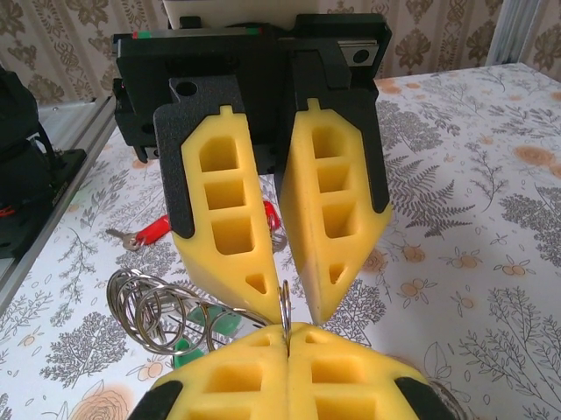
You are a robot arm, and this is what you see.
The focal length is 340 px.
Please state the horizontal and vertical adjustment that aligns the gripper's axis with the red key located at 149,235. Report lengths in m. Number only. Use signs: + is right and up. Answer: -0.134, -0.098
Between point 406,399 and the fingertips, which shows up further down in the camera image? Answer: point 406,399
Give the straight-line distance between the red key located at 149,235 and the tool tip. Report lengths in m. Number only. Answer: 0.286
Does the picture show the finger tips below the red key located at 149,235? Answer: yes
